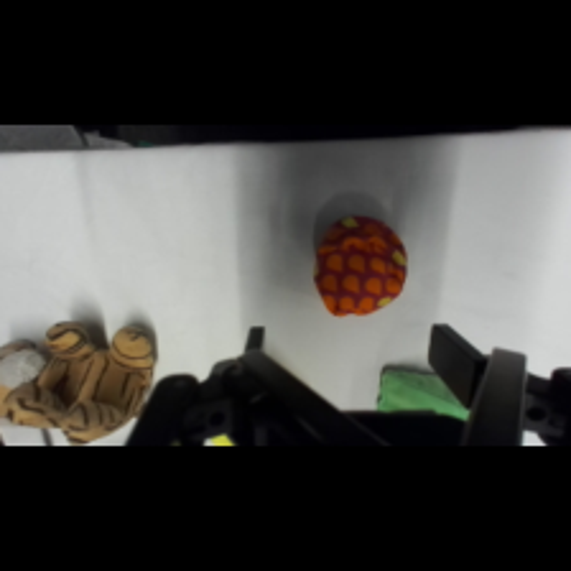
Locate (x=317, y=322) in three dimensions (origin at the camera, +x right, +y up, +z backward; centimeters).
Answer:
(2.6, -2.8, -25.9)

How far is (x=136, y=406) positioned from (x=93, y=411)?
0.052 meters

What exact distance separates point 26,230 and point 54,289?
0.165ft

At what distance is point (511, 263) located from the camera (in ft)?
0.790

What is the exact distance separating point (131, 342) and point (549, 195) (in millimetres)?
335

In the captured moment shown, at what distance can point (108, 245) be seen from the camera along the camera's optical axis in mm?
247

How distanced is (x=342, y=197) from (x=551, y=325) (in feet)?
0.662

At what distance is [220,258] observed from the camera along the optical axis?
9.73 inches

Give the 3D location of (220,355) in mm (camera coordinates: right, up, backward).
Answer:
(-58, -58, -270)

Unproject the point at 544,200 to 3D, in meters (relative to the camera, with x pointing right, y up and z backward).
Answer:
(0.191, 0.066, -0.228)

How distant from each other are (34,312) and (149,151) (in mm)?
172

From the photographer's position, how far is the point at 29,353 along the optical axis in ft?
0.799

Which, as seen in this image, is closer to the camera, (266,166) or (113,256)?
(266,166)

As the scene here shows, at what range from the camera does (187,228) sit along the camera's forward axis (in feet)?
0.792

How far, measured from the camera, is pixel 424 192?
0.229m

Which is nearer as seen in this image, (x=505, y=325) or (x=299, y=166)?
(x=299, y=166)

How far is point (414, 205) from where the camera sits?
0.232m

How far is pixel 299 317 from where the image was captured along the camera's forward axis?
0.258 m

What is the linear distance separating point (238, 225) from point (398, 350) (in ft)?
0.556

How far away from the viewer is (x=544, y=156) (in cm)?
22.1
